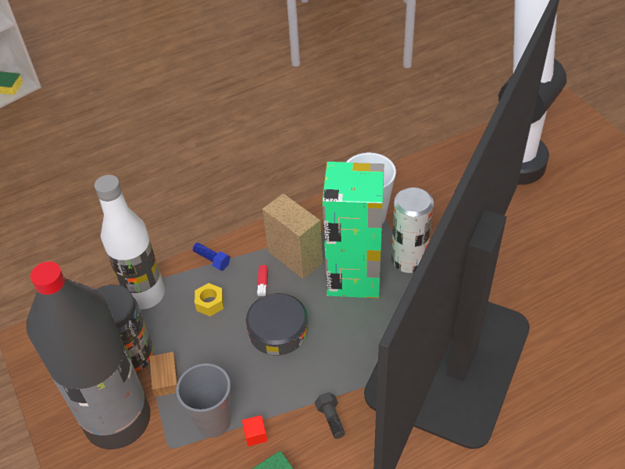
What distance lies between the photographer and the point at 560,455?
97.3cm

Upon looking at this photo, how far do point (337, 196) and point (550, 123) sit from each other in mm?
545

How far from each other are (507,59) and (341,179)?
73.23 inches

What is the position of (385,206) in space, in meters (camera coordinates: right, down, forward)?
(0.110, -0.042, 1.190)

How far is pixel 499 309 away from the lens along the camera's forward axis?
110.2 centimetres

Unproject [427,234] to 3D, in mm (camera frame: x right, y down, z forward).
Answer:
(161, -1, 1105)

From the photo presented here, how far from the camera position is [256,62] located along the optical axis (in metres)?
2.73

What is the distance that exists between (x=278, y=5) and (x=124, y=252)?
2.10 m

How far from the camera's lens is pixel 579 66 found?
2640 millimetres

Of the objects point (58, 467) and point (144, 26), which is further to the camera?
point (144, 26)

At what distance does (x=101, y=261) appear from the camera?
7.164 ft

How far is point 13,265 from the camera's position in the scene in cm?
218.8

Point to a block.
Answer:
(163, 374)

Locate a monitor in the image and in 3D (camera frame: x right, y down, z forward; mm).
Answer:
(461, 293), at (169, 67, 899)

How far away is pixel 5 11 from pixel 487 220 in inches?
83.24

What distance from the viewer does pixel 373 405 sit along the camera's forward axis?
1016 millimetres

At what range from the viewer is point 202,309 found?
112.3cm

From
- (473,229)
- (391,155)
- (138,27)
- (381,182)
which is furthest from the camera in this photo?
(138,27)

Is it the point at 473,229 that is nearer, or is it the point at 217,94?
the point at 473,229
